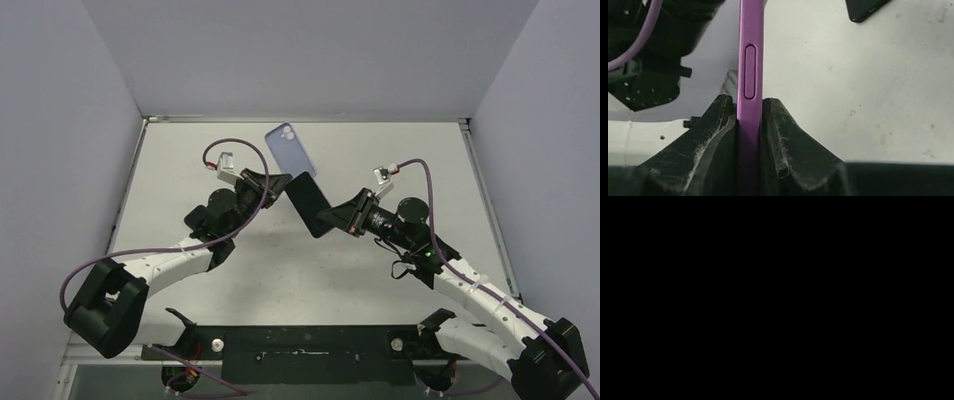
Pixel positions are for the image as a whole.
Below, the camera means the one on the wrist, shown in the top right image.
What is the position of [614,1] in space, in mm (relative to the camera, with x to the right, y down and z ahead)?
(-126, -72, 262)

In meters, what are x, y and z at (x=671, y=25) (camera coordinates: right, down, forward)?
(-0.089, -0.059, 0.287)

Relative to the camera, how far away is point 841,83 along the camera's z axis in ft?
1.64

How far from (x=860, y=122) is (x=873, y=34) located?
0.368 ft

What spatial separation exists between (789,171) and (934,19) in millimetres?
367

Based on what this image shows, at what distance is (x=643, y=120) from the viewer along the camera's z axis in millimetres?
809

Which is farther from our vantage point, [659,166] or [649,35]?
[649,35]

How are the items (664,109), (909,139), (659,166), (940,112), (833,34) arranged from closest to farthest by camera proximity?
1. (659,166)
2. (940,112)
3. (909,139)
4. (833,34)
5. (664,109)

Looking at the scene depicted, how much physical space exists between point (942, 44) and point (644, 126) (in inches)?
15.03

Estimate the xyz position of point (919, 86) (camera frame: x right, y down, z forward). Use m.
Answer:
(0.144, -0.013, 0.392)

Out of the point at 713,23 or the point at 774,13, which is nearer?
the point at 774,13

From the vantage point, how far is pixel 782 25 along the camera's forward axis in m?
0.67

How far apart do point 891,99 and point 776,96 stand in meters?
0.26

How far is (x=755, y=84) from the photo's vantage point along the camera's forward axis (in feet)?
0.39

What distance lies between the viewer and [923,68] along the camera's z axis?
39.3cm

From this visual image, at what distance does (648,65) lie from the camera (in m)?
0.31

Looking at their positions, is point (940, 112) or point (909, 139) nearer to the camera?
point (940, 112)

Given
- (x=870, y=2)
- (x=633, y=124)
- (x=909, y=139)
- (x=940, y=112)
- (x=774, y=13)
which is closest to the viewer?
(x=940, y=112)

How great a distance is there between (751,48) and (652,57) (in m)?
0.22

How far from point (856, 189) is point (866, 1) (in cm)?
46.7

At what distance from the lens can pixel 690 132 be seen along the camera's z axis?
100 mm

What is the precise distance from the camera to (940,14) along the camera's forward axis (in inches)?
15.13

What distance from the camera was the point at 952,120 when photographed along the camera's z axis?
0.35m
